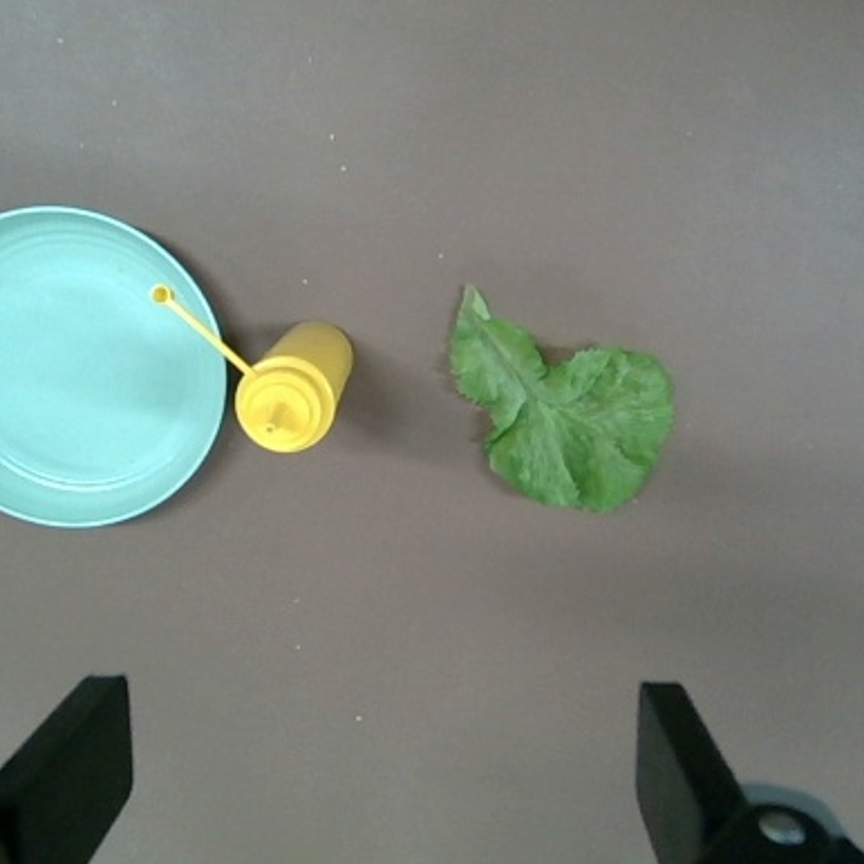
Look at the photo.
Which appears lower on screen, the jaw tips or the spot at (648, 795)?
the spot at (648, 795)
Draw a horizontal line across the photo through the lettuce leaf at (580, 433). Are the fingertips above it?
no
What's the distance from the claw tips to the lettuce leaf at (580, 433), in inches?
16.0in
